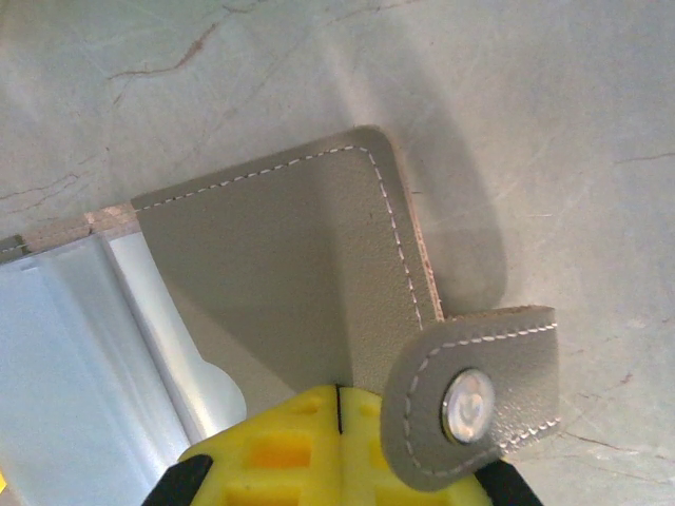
How far does pixel (304,161) lie from the point of view of this shot in centimeters? Answer in JSON.
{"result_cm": 8.1}

Would pixel (272,51) be more than 6 centimetres from the camera in this shot? Answer in JSON.
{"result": true}

What's the depth of pixel (574,327) in this frame in centimeters? Answer in JSON.
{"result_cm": 7.6}

Find the depth of pixel (239,309). Measure in centimeters. Answer in JSON.
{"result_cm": 9.4}

